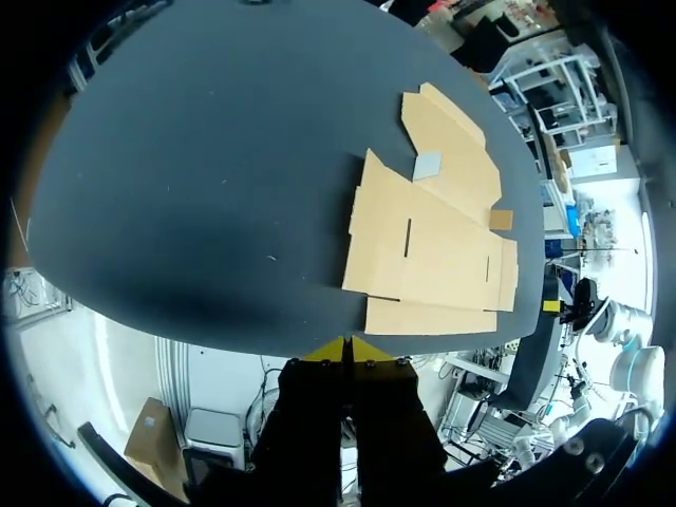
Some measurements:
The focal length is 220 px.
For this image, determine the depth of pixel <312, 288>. 193 mm
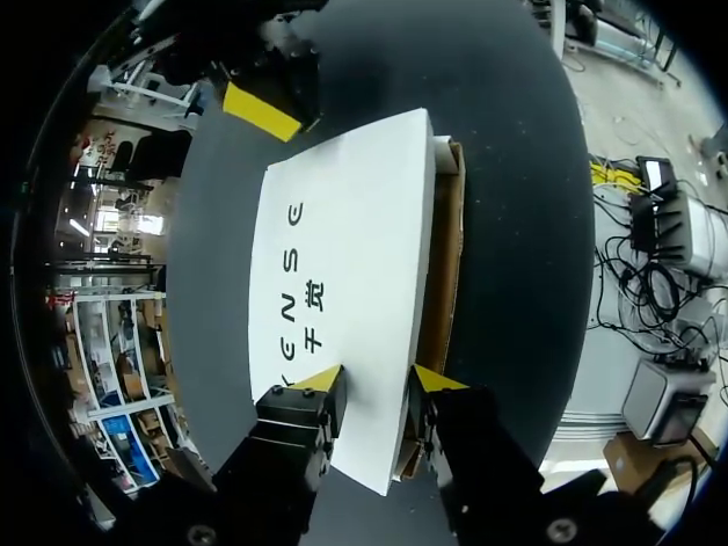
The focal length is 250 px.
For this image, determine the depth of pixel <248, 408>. 262 mm
